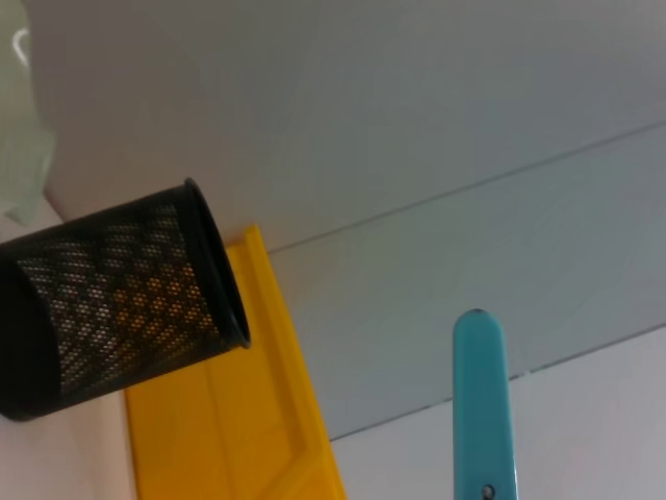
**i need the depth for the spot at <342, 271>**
22.5 inches

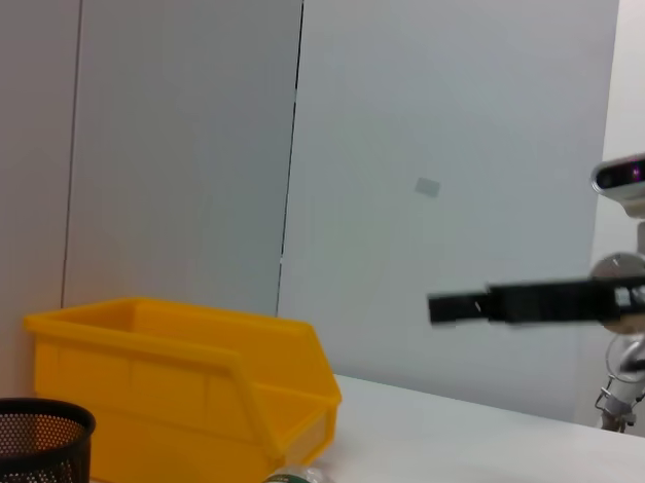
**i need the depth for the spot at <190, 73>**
25.5 inches

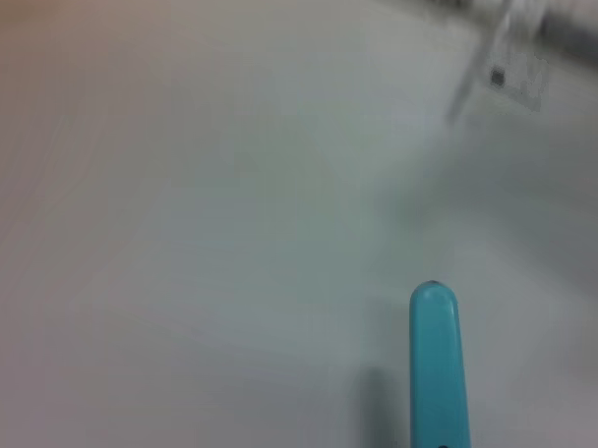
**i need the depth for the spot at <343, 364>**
8.8 inches

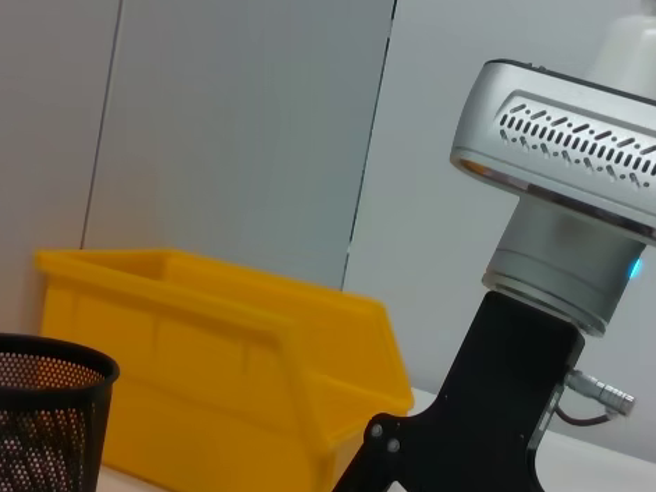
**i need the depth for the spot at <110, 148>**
22.6 inches

